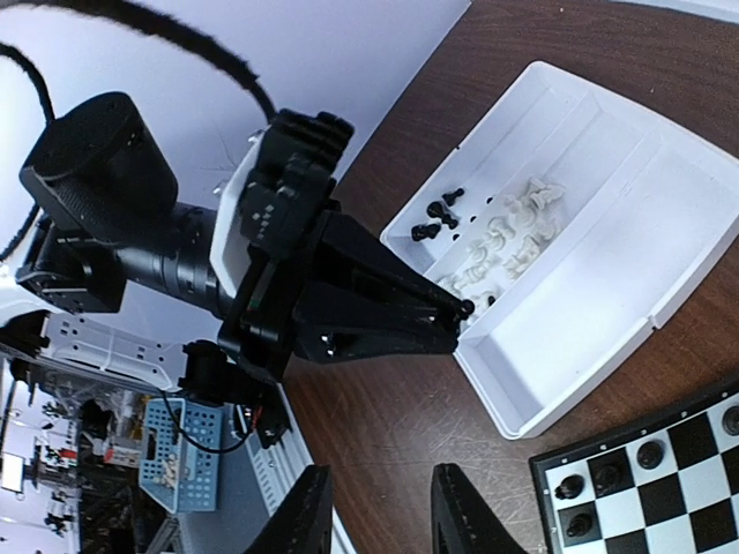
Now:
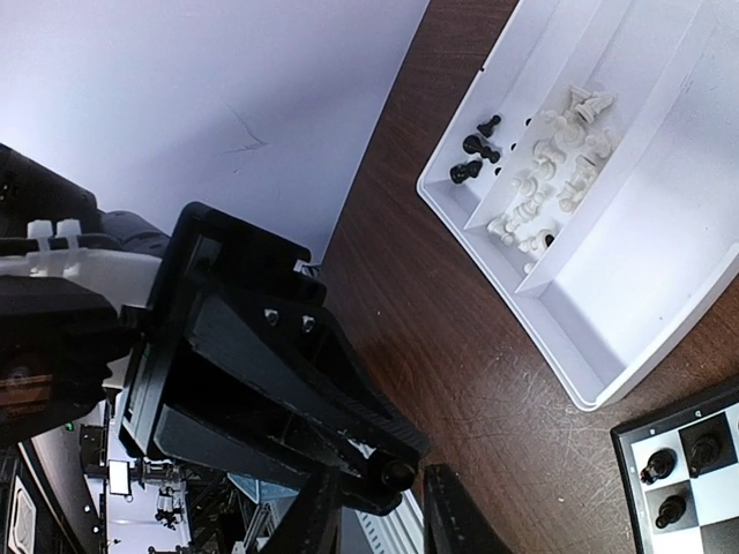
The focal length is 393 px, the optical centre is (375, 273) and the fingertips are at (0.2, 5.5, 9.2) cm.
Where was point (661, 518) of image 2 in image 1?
[571, 529]
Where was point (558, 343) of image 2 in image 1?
[489, 384]
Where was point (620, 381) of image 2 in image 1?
[539, 418]
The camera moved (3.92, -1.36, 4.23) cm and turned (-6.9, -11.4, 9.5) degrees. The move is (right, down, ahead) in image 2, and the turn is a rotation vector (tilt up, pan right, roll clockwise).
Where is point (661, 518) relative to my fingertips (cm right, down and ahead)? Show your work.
Match in image 1: (571, 529)
Lens distortion: too large to triangulate
Estimated depth ≈ 14.7 cm
Right of the camera ≈ 15.8 cm
Down from the camera ≈ 13.6 cm
From the fingertips = (right, down, depth) - fingertips = (15.8, 13.6, 14.7) - (0.2, 5.5, 9.2) = (15.6, 8.1, 5.5) cm
Would closing now pinch that exact spot? no
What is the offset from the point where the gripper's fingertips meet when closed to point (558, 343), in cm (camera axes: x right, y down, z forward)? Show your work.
Match in image 1: (489, 384)
Lens distortion: too large to triangulate
Estimated depth ≈ 24.7 cm
Right of the camera ≈ 12.6 cm
Down from the camera ≈ 4.8 cm
From the fingertips = (right, down, depth) - fingertips = (12.6, 4.8, 24.7) - (0.2, 5.5, 9.2) = (12.4, -0.7, 15.5) cm
Would closing now pinch that exact spot? no
